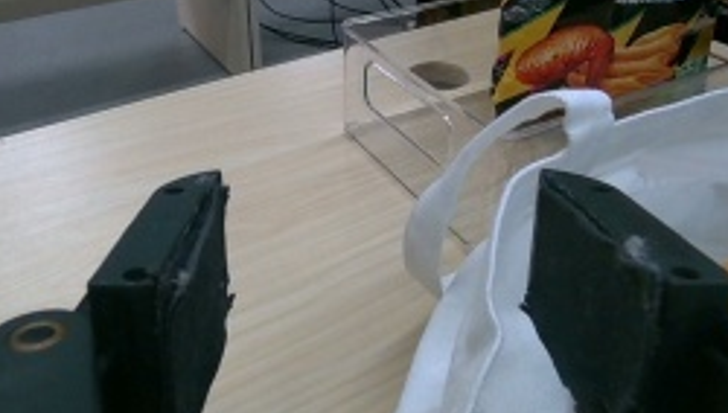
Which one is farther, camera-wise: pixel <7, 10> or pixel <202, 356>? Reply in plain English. When pixel <7, 10> and pixel <202, 356> are compared by camera distance, the farther is pixel <7, 10>.
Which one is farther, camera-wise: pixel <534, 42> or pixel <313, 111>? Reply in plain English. When pixel <534, 42> and pixel <313, 111> are compared by camera distance, the farther is pixel <313, 111>.
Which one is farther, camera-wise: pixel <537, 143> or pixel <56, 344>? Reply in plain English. When pixel <537, 143> and pixel <56, 344> are compared by camera distance, the farther is pixel <537, 143>.
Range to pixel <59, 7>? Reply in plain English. The range from the camera to pixel <59, 7> is 1.357 metres.
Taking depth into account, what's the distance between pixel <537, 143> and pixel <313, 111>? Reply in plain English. A string stretched from pixel <537, 143> to pixel <313, 111> would measure 0.194 metres.
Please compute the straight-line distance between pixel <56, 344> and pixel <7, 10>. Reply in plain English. Going straight from pixel <56, 344> to pixel <7, 10> covers 1.506 metres.
